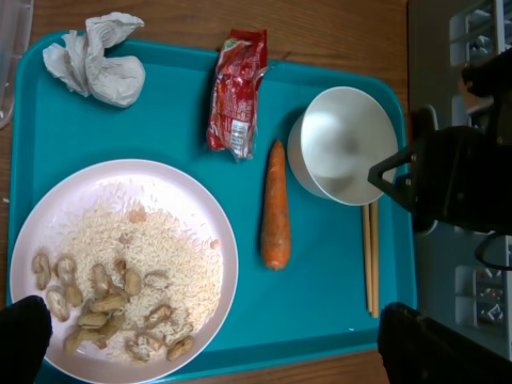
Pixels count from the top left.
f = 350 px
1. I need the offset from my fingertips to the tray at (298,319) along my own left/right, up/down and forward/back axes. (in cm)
right: 8.6 / down: 20.3 / forward: 19.4
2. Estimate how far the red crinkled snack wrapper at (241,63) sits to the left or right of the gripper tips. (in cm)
right: 2.6
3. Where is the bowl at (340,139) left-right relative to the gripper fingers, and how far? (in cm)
right: 13.8
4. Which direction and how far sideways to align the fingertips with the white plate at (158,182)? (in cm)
left: 5.1
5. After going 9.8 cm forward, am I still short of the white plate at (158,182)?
yep
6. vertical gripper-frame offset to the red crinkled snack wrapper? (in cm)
up: 3.7
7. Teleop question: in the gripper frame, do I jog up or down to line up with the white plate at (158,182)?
down
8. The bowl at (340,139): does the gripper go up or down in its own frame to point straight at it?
down
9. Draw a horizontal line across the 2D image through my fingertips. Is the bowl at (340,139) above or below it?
above
